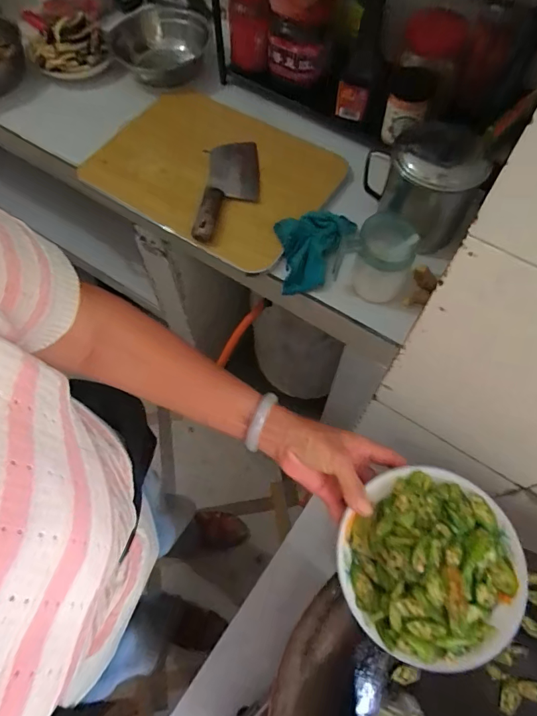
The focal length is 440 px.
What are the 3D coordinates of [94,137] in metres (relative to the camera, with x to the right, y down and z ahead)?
(-0.373, -0.473, 0.934)

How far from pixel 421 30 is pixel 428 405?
2.405 feet

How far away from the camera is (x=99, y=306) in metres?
0.407

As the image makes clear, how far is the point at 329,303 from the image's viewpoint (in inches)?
25.47

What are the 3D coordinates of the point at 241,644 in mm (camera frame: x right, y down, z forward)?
(-42, 446, 682)

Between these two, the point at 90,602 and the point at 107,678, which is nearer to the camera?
the point at 90,602

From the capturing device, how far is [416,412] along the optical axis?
51.8 cm

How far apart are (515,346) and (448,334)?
0.052 m

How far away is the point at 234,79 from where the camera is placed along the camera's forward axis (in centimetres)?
86.6

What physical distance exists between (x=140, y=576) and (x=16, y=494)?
26.7 cm

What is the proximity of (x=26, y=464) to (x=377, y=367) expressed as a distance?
552mm

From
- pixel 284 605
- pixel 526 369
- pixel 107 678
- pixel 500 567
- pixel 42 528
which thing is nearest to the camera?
pixel 42 528

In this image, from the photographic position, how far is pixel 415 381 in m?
0.467

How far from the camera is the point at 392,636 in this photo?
39.0 cm

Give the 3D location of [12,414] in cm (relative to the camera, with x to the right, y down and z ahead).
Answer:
(-14.0, 3.1, 23.9)

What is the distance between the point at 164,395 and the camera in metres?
0.427

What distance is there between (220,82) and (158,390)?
74.7 centimetres

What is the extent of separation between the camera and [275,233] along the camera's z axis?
682 mm

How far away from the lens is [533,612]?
1.708ft

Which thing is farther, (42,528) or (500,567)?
(500,567)

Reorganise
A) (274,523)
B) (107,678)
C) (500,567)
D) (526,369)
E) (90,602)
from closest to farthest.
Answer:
(90,602) → (526,369) → (500,567) → (107,678) → (274,523)

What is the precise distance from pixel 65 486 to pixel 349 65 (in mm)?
751

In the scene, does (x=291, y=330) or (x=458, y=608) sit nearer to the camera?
(x=458, y=608)
